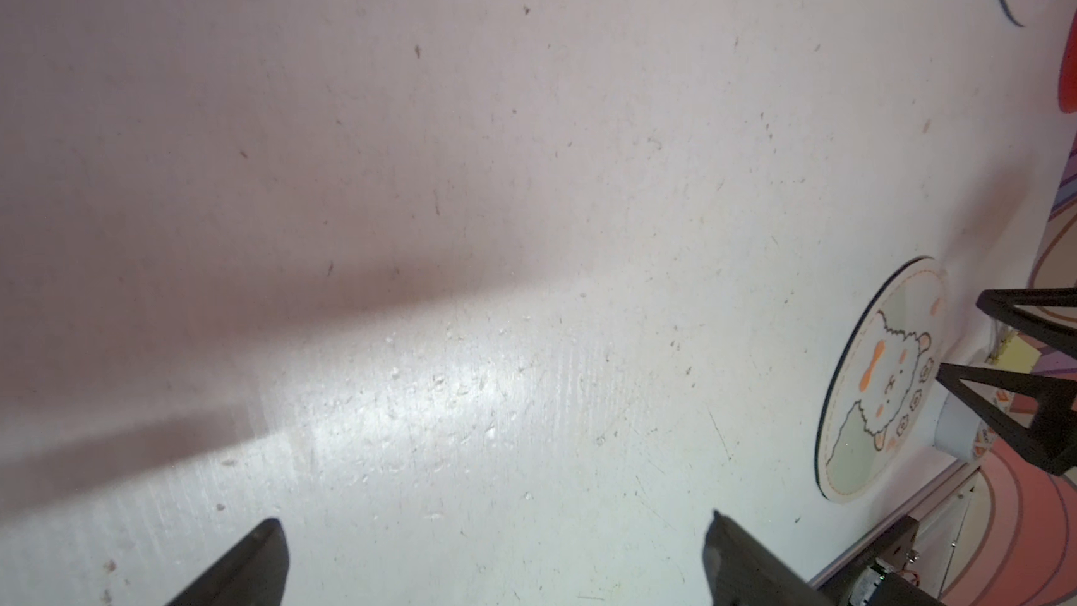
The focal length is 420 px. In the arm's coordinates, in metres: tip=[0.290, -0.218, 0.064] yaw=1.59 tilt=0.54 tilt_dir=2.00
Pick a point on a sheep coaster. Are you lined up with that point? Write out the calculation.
Sheep coaster: pixel (880, 378)
Spot straight below the gripper: (414, 435)
Error right in the picture ≈ 0.344 m
Error up in the picture ≈ -0.054 m, ignoring height (the point only appears above the landing spot because of the viewpoint)
Picture right, in the arm's axes = (cos(yaw), sin(yaw)) = (cos(1.59), sin(1.59)) = (-0.019, 1.000)
Picture up, in the arm's axes = (-sin(yaw), cos(yaw)) = (-1.000, -0.019)
Move = error right · picture right + error up · picture up = 0.344 · (-0.019, 1.000) + (-0.054) · (-1.000, -0.019) = (0.047, 0.345) m
Target = tip + move = (0.290, -0.218) + (0.047, 0.345) = (0.337, 0.127) m
Distance to move = √(0.047² + 0.345²) = 0.348 m
Lined up (within 0.02 m)? 0.348 ≥ 0.02, so no
